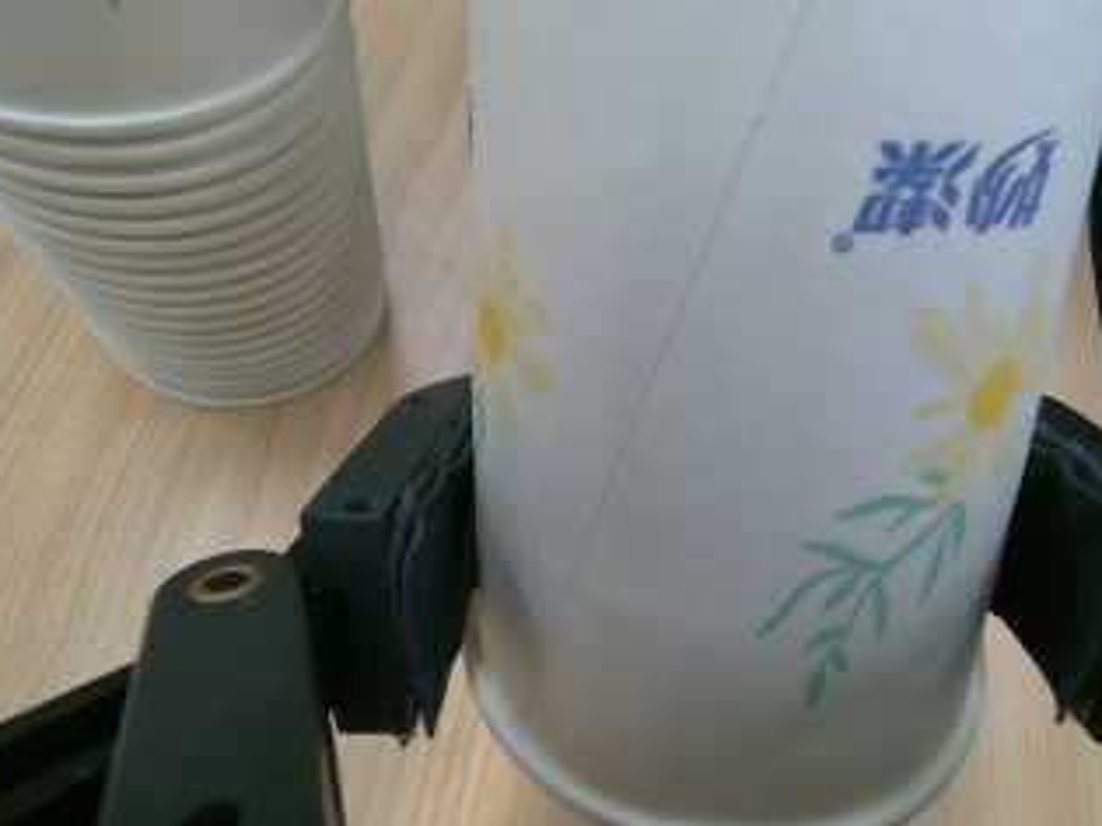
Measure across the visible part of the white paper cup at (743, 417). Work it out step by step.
Real size ≈ 5.2 cm
Edge pixels: (478, 416), (1031, 419)
Size in the image = √((1031 - 478)² + (419 - 416)²) = 553 px
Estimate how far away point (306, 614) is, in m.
0.066
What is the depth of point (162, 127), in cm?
11.3
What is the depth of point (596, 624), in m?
0.073
